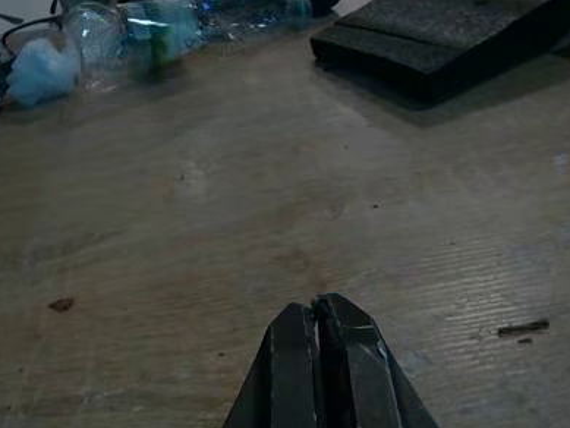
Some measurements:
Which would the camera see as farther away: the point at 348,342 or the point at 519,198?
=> the point at 519,198
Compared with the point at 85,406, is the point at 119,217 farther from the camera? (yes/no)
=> yes
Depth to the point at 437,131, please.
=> 352mm
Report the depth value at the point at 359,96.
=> 408mm
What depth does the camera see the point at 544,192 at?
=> 284mm
